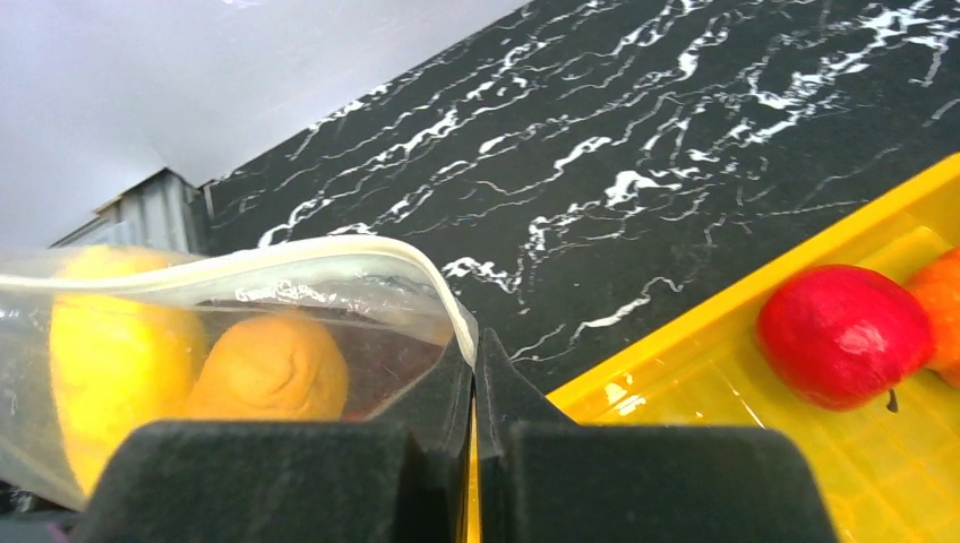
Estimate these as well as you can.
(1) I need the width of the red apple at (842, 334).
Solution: Approximately 7.8 centimeters
